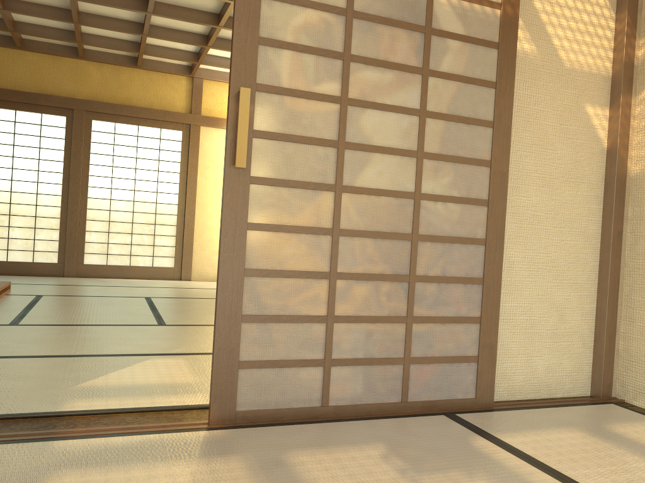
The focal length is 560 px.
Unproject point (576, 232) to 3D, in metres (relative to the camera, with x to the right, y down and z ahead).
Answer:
(1.31, -0.05, 2.90)

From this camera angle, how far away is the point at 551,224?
283cm

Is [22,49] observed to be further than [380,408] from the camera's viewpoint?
Yes

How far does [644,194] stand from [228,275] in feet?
7.07

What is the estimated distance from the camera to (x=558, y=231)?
285 centimetres

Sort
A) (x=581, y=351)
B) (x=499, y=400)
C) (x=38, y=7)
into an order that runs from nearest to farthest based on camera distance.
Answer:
1. (x=499, y=400)
2. (x=581, y=351)
3. (x=38, y=7)

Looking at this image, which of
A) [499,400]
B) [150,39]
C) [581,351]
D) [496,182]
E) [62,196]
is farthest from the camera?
[62,196]

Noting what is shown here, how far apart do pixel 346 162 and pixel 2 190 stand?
6.41 m

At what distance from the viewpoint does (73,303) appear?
5051 mm

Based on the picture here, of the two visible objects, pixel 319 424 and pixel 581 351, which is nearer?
pixel 319 424

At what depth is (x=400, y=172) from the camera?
7.89ft

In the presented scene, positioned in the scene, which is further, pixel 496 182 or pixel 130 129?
pixel 130 129

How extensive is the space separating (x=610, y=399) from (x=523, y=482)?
4.57ft

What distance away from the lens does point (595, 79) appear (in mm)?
2910

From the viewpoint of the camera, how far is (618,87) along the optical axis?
9.53ft

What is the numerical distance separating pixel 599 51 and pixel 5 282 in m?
5.40

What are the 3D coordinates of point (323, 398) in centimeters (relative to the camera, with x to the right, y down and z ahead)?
(0, 65, 230)

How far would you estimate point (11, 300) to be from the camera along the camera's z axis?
16.3 feet

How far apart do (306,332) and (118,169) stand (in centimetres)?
617

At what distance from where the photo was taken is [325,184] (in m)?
2.27

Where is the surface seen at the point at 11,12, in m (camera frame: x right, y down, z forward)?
(-3.27, -2.41, 5.87)

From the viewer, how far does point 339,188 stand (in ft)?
7.53

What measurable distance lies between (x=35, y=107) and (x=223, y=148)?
2470mm
